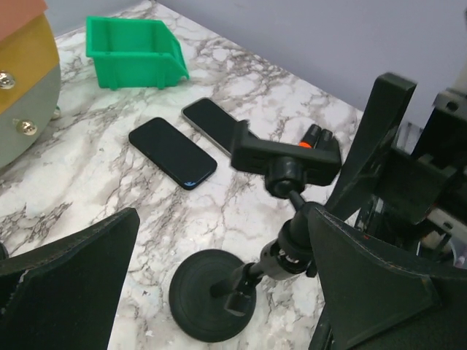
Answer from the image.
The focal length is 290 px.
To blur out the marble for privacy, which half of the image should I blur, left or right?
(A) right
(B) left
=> B
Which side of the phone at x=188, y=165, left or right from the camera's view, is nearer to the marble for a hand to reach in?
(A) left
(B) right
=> A
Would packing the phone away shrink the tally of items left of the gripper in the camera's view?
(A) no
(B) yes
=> B
